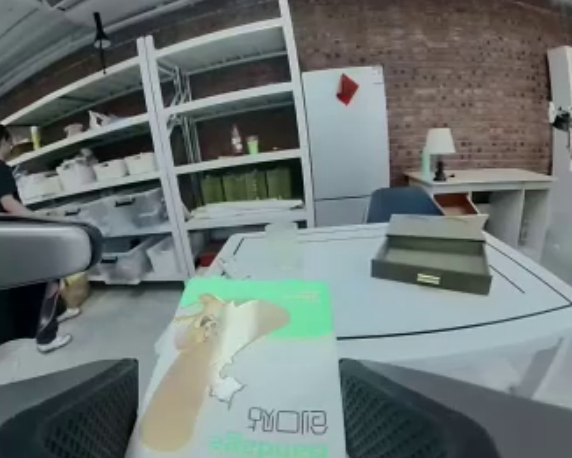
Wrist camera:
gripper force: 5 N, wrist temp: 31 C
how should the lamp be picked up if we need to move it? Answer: Grip it by the base or stem and keep it upright so the shade doesn't get crushed.
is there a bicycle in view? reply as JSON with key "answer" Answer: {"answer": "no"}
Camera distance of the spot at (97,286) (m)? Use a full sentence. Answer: The image puts the spot at (97,286) at a depth of 2.26m.
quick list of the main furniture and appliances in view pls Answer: shelving, fridge-like white cabinet, tables, blue chair, lamp
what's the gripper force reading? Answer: 5 N
